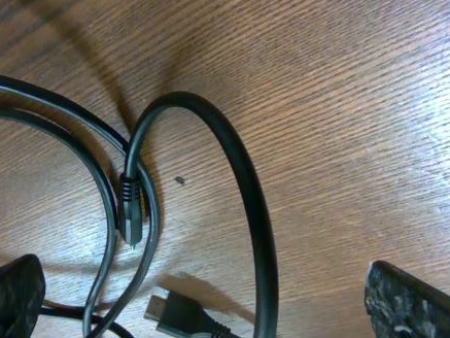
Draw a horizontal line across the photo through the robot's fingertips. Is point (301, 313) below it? Yes.
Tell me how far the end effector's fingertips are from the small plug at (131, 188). About 8 centimeters from the small plug at (131, 188).
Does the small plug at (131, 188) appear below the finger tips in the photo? No.
